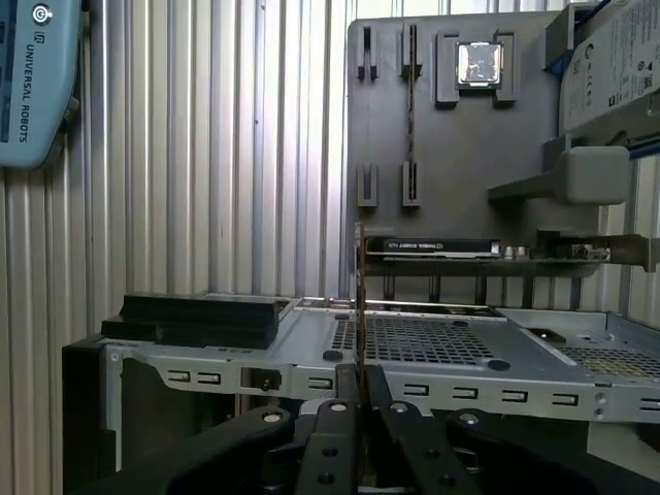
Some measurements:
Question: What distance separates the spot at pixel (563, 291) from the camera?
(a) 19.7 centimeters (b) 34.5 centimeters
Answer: (b) 34.5 centimeters

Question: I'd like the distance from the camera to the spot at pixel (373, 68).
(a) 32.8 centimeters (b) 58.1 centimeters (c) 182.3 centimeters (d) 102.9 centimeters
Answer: (a) 32.8 centimeters

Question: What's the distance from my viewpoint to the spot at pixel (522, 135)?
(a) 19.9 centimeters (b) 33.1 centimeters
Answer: (b) 33.1 centimeters

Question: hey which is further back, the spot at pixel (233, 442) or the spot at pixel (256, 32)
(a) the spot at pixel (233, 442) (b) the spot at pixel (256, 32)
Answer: (b) the spot at pixel (256, 32)

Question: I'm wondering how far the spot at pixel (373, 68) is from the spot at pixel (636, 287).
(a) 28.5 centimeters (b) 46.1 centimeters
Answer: (a) 28.5 centimeters

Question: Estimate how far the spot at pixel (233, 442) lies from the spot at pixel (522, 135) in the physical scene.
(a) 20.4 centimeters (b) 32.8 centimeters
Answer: (b) 32.8 centimeters

